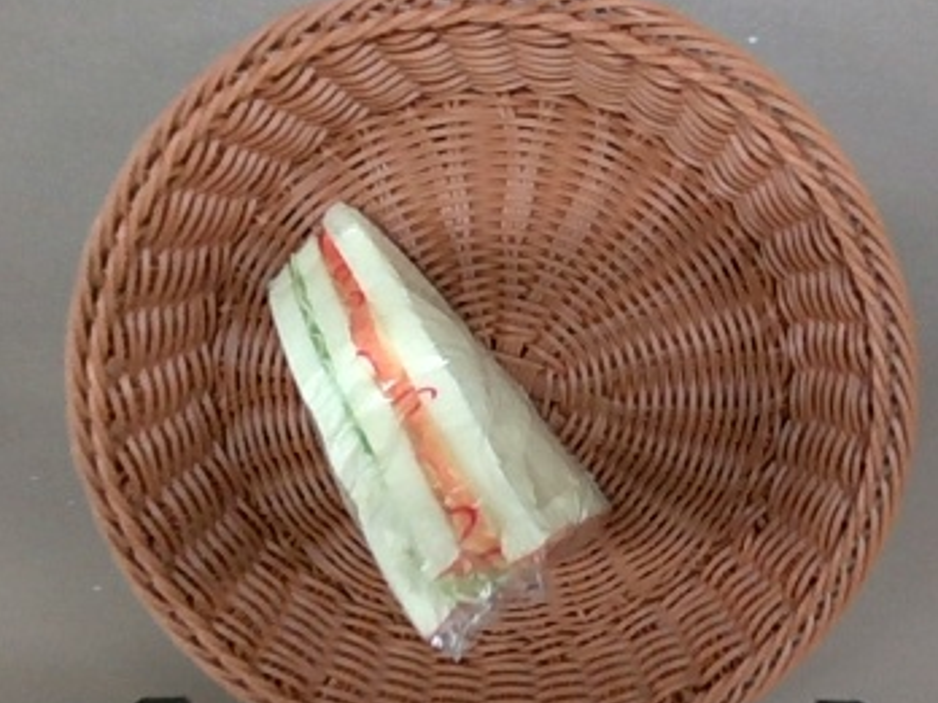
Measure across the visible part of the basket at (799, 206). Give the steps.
True size ≈ 29.0 cm
Opposite edges: (161, 624), (821, 130)
Apparent size = √((821 − 161)² + (624 − 130)²) = 824 px
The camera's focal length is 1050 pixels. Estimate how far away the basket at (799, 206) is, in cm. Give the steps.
Distance from the camera = focal length × true size / apparent size = 1050 × 29.0 / 824 = 37.0 cm
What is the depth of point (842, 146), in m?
0.39
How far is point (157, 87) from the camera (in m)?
0.38
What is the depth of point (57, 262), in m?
0.40
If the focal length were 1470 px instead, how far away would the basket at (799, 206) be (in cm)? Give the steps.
Distance from the camera = focal length × true size / apparent size = 1470 × 29.0 / 824 = 51.7 cm
